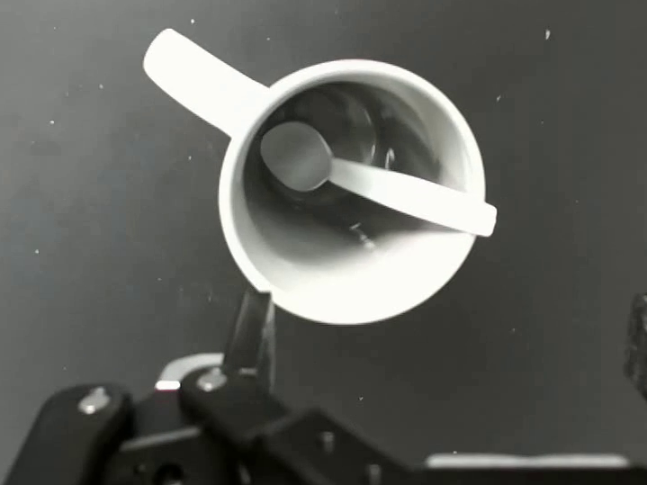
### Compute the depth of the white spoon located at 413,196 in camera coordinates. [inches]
9.2 inches

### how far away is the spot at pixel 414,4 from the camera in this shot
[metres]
0.320 metres

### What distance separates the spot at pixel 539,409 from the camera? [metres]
0.395 metres

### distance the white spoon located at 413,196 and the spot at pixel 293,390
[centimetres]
17.8 centimetres

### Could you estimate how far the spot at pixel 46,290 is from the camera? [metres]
0.341 metres

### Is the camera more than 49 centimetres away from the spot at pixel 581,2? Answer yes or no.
no

